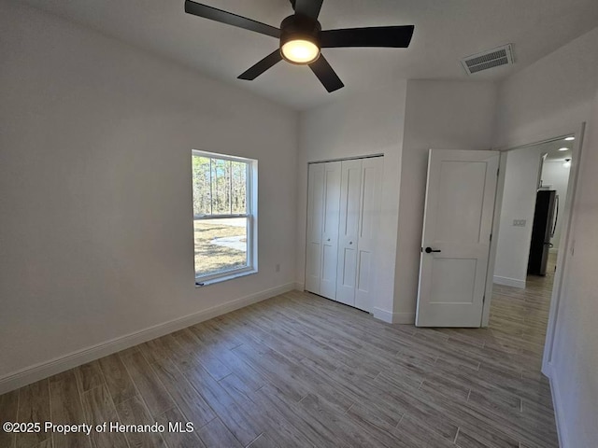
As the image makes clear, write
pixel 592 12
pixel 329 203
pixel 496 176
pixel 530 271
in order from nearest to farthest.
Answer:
1. pixel 592 12
2. pixel 496 176
3. pixel 329 203
4. pixel 530 271

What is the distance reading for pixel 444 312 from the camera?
9.35 ft

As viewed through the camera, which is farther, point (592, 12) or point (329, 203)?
point (329, 203)

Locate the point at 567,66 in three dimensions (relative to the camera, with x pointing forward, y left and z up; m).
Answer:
(2.02, -2.27, 1.33)

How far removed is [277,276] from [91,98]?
2962 millimetres

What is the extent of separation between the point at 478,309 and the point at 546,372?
805 millimetres

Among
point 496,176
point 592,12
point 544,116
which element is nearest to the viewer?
point 592,12

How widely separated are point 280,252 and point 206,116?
2140mm

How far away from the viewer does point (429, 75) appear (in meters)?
2.59

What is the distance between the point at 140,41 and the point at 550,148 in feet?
22.0

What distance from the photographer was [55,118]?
1896mm

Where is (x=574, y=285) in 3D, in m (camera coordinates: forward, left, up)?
(1.73, -2.00, -0.44)

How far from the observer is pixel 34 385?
6.16 ft

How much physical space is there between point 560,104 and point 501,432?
265 centimetres

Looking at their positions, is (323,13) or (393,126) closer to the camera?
(323,13)

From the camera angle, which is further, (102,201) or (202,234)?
(202,234)

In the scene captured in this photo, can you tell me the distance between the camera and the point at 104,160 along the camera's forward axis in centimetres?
213

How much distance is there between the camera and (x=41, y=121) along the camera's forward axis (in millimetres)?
1844

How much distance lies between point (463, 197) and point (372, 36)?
6.91ft

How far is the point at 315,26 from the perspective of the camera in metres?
1.46

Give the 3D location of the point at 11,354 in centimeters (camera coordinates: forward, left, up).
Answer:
(183, 220, -100)

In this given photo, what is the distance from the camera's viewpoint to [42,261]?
192cm

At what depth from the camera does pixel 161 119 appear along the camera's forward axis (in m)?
2.42
